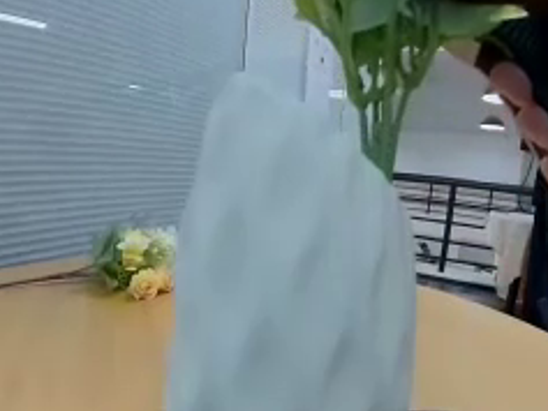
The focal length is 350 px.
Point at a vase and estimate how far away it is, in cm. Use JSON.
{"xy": [294, 278], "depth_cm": 6.8}
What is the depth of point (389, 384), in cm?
7.7
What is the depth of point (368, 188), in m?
0.07
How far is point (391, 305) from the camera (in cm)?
7.7
